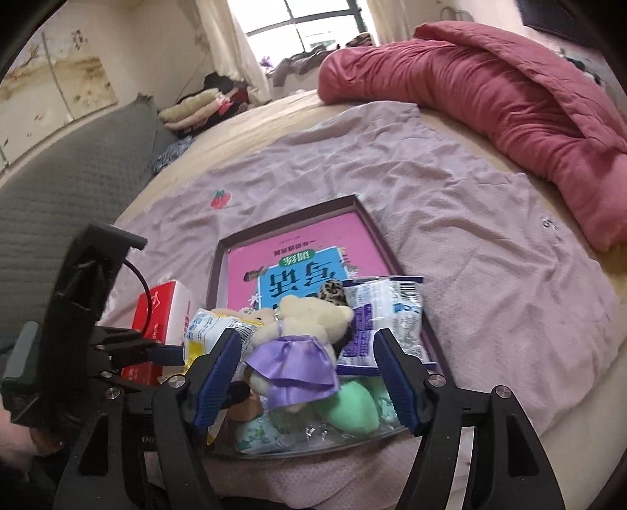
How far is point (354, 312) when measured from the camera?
7.71 inches

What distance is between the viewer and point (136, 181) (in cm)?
104.9

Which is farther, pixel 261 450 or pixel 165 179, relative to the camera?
pixel 165 179

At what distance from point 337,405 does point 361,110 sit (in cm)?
68.1

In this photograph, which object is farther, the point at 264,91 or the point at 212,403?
the point at 264,91

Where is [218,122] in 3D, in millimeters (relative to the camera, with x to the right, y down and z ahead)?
(-725, -1154, 1572)

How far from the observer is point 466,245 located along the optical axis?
0.25 meters

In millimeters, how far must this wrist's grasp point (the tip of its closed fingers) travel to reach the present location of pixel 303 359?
25

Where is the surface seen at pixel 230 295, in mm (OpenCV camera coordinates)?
(-110, 38, 321)

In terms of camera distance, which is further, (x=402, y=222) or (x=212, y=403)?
(x=402, y=222)

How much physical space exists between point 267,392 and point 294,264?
0.20m

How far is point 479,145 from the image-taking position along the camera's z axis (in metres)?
0.41

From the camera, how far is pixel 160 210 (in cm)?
63.1

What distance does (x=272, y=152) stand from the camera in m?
0.62

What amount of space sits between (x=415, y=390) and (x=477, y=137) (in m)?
0.66

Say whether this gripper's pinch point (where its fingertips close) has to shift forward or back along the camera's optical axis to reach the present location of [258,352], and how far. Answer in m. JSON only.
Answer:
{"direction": "forward", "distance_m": 0.026}

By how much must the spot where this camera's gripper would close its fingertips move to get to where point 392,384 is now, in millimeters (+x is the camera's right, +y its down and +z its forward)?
(33, 12, -41)

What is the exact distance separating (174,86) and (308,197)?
264.1 centimetres

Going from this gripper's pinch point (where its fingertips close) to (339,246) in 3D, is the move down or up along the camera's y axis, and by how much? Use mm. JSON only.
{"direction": "up", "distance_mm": 65}

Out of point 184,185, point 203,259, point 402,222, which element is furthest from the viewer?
point 184,185

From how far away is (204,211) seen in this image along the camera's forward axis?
0.52 m

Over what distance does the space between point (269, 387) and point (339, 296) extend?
0.375ft

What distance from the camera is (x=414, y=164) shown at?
0.37 meters

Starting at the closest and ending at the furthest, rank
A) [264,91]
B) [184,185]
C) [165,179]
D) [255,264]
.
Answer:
1. [255,264]
2. [184,185]
3. [165,179]
4. [264,91]

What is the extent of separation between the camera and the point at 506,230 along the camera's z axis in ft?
0.78

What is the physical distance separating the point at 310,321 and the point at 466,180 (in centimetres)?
32.0

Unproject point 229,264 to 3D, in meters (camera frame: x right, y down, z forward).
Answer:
(-0.123, -0.005, 0.357)
